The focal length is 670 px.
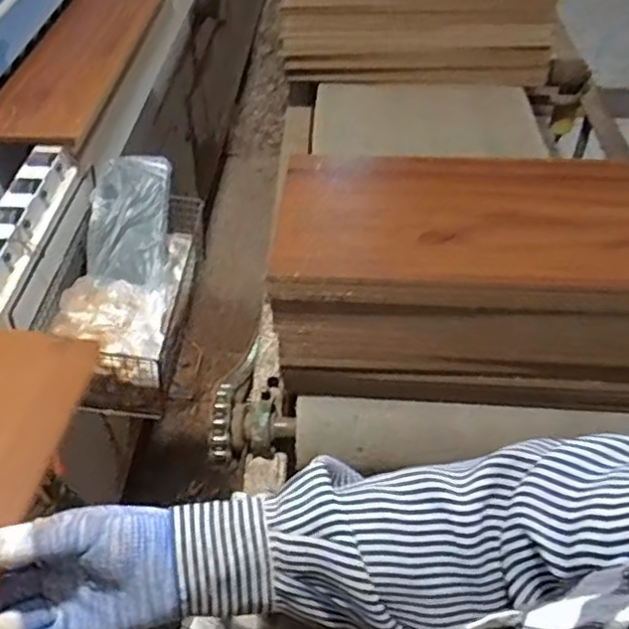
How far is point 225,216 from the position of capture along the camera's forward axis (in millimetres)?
2011

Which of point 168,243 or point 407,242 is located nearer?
point 407,242

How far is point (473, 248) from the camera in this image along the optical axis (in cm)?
69.2

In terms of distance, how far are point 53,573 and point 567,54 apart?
1493 mm

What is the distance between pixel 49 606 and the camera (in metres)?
0.400

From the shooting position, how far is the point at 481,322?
68.5 cm

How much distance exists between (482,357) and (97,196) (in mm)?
471

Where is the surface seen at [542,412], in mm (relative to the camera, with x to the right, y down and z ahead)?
(258, 112, 767)

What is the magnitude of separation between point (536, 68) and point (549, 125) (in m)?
0.215

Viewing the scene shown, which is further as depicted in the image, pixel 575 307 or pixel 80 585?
pixel 575 307

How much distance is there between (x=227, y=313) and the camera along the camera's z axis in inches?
75.06

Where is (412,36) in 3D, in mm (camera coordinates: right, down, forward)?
(199, -565, 1381)

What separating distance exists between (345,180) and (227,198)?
1409mm

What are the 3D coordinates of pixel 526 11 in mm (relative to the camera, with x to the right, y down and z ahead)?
(423, -607, 1372)

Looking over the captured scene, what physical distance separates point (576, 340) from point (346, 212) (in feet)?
0.903

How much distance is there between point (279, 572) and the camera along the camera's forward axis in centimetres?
40.3

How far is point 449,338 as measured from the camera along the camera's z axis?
2.301 feet

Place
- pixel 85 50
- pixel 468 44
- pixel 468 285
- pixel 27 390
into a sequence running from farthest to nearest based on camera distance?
1. pixel 468 44
2. pixel 85 50
3. pixel 468 285
4. pixel 27 390

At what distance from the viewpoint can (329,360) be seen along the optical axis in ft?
2.391

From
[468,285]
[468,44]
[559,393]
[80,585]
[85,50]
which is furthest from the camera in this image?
[468,44]

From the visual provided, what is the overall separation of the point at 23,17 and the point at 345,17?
2.191ft

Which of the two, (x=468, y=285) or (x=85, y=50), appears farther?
(x=85, y=50)

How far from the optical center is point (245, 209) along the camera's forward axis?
2.159m
